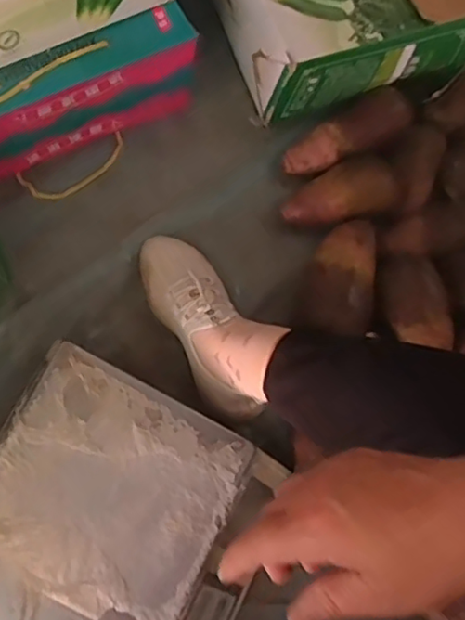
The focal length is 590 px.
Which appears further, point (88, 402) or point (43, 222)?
point (43, 222)

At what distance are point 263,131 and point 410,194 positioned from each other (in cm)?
20.8

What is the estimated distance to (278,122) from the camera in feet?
2.66

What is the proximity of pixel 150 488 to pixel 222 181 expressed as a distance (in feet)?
1.36

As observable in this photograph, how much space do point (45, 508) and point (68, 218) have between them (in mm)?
347

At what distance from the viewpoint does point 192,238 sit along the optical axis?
0.78 metres

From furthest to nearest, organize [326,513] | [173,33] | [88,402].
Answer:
[173,33] → [88,402] → [326,513]

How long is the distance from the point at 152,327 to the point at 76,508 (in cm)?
23.3

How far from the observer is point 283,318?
0.78 metres

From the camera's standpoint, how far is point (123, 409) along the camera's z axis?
23.74 inches

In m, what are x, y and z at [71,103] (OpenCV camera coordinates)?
(-0.190, -0.243, 0.656)

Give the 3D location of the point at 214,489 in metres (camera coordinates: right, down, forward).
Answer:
(-0.022, 0.177, 0.606)

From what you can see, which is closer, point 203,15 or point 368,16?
point 368,16

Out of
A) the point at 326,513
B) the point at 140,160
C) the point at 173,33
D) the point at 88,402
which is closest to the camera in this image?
the point at 326,513

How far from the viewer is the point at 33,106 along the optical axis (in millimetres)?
635

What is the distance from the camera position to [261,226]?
794 millimetres

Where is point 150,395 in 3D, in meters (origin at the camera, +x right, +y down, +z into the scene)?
(-0.088, 0.088, 0.614)

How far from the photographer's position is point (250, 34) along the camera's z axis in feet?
2.47

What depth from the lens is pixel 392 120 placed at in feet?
2.67

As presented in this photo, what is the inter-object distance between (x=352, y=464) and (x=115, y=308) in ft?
1.49

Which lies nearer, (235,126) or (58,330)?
(58,330)

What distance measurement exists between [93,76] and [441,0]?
17.47 inches

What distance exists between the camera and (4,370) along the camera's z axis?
69.7cm
